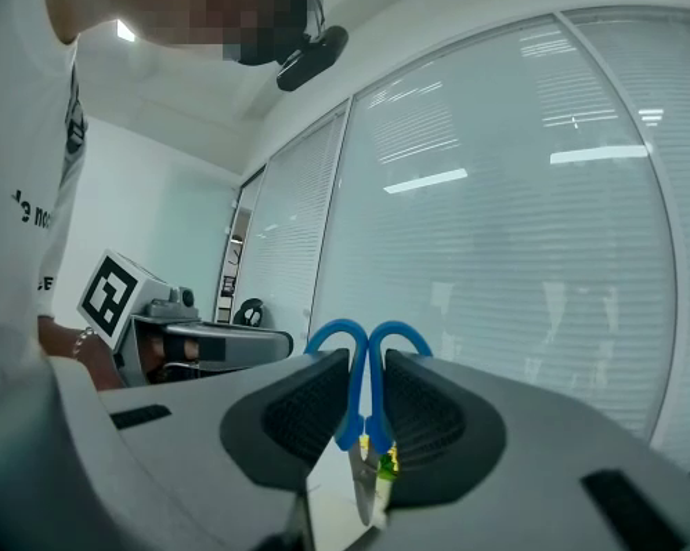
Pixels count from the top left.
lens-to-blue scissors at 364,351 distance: 11.1 cm.
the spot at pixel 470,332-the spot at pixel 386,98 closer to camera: The spot at pixel 470,332.
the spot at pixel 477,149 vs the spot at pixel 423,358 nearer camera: The spot at pixel 423,358.
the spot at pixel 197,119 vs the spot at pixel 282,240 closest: The spot at pixel 282,240.
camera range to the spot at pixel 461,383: 6.7 cm.
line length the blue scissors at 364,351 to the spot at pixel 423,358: 3.3 cm.
